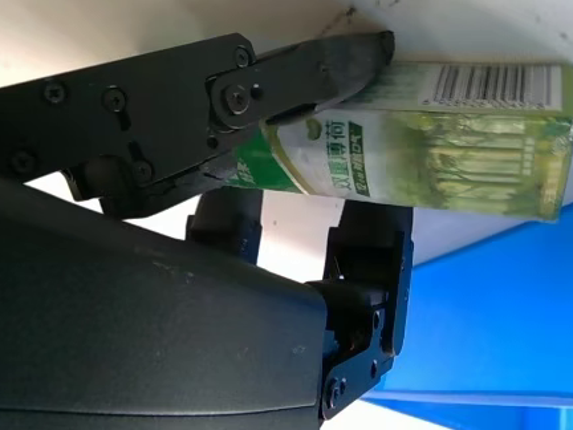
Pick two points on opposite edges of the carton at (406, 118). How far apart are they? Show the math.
Physical size ~ 4.0 cm
Opposite edges: (397, 205), (413, 61)
Apparent size = sqrt((413 - 397)**2 + (205 - 61)**2) = 145 px
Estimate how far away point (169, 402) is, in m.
0.068
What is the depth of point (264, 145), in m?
0.154
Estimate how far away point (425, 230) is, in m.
0.248
